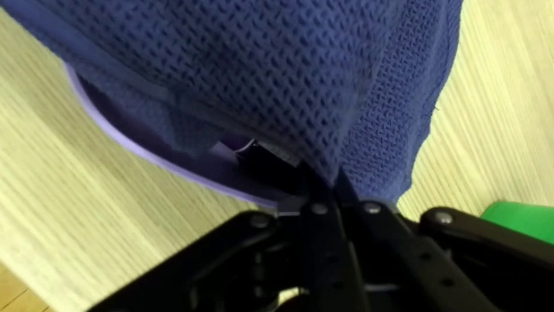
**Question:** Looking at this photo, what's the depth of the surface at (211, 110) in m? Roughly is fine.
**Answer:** 0.14 m

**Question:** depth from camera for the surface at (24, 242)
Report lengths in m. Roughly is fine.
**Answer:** 0.19 m

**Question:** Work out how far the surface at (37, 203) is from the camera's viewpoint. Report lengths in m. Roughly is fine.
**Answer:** 0.19 m

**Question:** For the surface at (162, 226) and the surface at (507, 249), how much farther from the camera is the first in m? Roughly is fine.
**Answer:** 0.11 m

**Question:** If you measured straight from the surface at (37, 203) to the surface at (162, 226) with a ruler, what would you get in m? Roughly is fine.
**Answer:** 0.06 m

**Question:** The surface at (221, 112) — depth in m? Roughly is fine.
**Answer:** 0.14 m

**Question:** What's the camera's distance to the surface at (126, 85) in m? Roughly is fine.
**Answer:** 0.14 m

